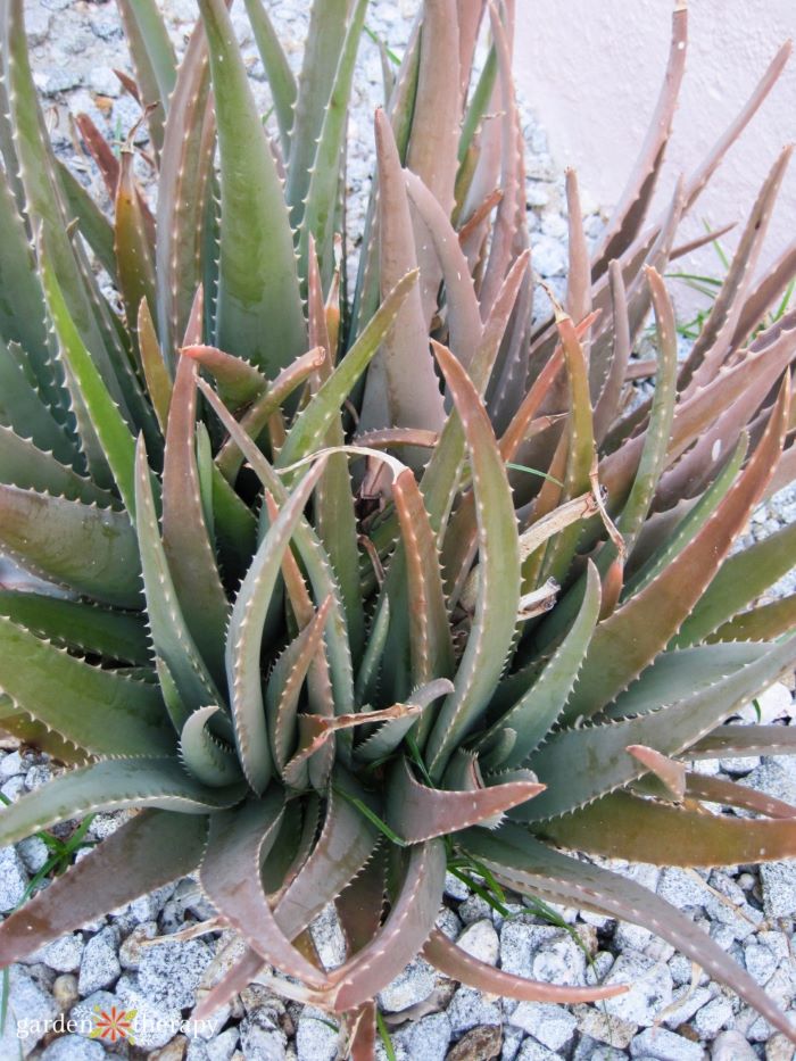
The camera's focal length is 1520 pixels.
Input: How far does the aloe leaf at x=491, y=572 lie from the point of view of this shot in centimetres?
Output: Approx. 72.4 cm.
Input: What distance is there between the small rock at x=640, y=988 and the spot at x=661, y=826 in centimetres?
Output: Approx. 18.4 cm.
Input: Checking: how far is the small rock at x=640, y=988 from my camera right now in centimetres?
Output: Approx. 91.7 cm.
Input: The spot at x=635, y=904 or the spot at x=536, y=638: which one is farther away from the camera?
Output: The spot at x=536, y=638.
